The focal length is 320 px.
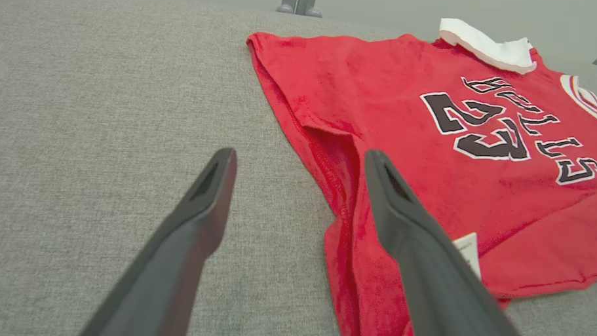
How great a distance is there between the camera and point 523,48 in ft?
1.304

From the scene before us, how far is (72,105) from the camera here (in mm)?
215

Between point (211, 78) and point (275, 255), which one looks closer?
point (275, 255)

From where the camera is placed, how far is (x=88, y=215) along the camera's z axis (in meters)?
0.173

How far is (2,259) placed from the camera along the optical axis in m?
0.152

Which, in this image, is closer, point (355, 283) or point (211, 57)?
point (355, 283)

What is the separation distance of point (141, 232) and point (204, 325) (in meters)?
0.059

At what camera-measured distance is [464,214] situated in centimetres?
22.1

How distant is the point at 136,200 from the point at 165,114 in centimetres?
7.1

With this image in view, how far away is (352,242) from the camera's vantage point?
184 millimetres

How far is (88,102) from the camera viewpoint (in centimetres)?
21.9

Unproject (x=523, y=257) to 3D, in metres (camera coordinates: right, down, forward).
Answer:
(0.141, 0.056, 0.206)

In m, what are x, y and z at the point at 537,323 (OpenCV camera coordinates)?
(0.143, 0.093, 0.197)

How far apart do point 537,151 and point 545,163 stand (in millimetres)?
14

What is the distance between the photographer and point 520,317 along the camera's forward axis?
0.196 meters

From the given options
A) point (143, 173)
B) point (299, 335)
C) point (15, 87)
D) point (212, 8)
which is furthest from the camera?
point (212, 8)

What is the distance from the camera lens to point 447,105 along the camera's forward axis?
0.296m

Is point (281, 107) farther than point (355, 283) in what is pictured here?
Yes

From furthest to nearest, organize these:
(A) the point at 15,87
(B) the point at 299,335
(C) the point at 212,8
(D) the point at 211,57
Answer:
1. (C) the point at 212,8
2. (D) the point at 211,57
3. (A) the point at 15,87
4. (B) the point at 299,335

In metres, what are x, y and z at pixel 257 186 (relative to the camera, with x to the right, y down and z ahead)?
(-0.026, 0.012, 0.206)

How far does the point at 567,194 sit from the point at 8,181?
387mm

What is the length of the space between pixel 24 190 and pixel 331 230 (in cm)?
17.5

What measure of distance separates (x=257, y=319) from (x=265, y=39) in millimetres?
231
